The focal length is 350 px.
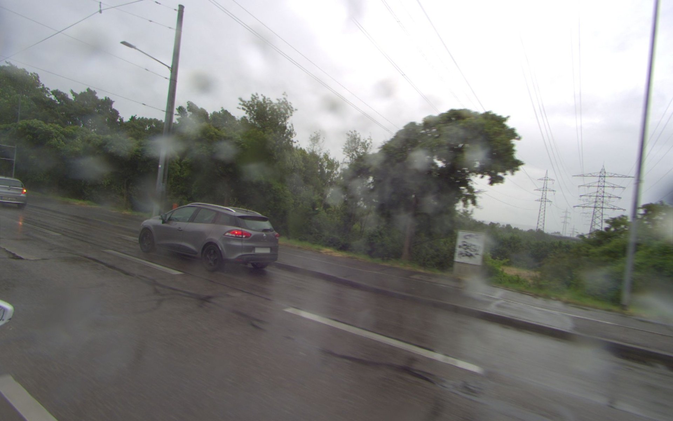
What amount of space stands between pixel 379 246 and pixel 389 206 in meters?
3.53

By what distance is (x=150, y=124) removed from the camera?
51443 mm

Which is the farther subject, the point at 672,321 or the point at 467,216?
the point at 467,216

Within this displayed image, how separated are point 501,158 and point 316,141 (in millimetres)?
13730

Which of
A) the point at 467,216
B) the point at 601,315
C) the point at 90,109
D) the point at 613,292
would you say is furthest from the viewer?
the point at 90,109

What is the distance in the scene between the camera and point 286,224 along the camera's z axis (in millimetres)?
18922

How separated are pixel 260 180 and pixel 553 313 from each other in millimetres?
11286

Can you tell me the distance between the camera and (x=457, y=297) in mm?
7917

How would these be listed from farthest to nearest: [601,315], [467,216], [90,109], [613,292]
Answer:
[90,109] > [467,216] > [613,292] > [601,315]

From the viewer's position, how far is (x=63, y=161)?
82.8 feet

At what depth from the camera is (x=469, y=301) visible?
7591 millimetres

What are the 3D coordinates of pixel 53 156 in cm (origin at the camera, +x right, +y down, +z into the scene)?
(-2038, -436, 2475)

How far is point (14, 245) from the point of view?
7721mm

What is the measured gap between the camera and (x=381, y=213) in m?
12.7

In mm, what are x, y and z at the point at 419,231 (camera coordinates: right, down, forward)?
(2956, 392, 12555)

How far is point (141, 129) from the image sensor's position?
147 feet

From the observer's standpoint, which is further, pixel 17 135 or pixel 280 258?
pixel 17 135

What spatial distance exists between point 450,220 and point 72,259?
10881 millimetres

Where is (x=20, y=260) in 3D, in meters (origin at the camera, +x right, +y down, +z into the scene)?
(-5.87, 0.72, 6.39)

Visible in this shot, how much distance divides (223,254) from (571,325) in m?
7.16

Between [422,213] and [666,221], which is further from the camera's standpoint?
[666,221]

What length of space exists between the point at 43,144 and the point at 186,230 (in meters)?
24.8

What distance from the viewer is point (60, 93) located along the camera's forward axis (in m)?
39.5
